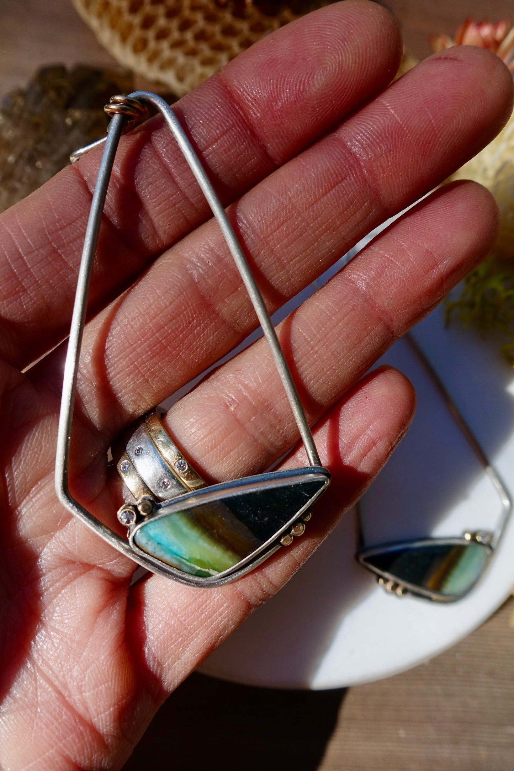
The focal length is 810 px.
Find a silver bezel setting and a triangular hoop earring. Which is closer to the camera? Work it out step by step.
Silver bezel setting: pixel (414, 546), depth ≈ 15.9 cm
Triangular hoop earring: pixel (152, 457), depth ≈ 12.6 cm
Depths: 12.6 < 15.9
Closer to the camera: triangular hoop earring
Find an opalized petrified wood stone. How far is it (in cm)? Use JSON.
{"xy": [223, 527], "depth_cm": 12.2}
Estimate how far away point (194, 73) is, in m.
0.184
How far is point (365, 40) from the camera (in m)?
0.127
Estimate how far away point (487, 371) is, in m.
0.171
